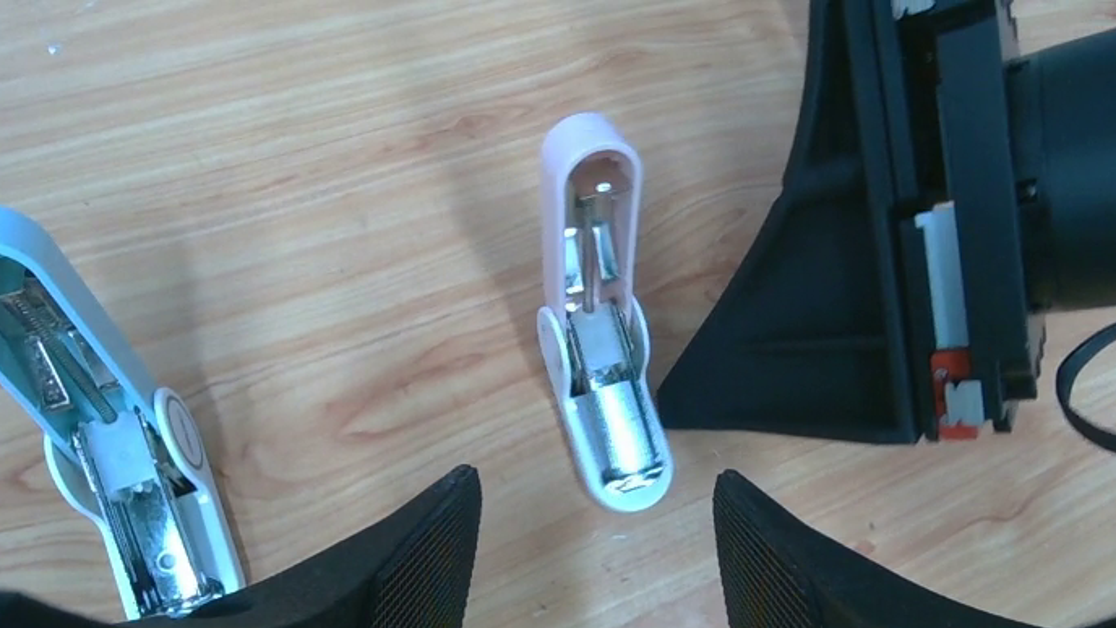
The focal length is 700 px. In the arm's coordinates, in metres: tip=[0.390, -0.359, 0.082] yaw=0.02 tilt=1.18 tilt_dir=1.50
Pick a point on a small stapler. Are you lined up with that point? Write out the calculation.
Small stapler: at (0, 291)
Where the gripper would land if lowered straight down: (552, 520)
Error right in the picture ≈ -0.121 m
Error up in the picture ≈ 0.032 m
Picture right, in the arm's axes = (cos(yaw), sin(yaw)) = (cos(0.02), sin(0.02)) = (1.000, 0.020)
Picture up, in the arm's axes = (-sin(yaw), cos(yaw)) = (-0.020, 1.000)
Move = error right * picture right + error up * picture up = -0.121 * (1.000, 0.020) + 0.032 * (-0.020, 1.000) = (-0.122, 0.030) m
Goal = tip + move = (0.390, -0.359) + (-0.122, 0.030) = (0.268, -0.329) m
Distance to move = sqrt((-0.122)^2 + 0.030^2) = 0.126 m
Lined up (within 0.02 m)? 0.126 >= 0.02, so no
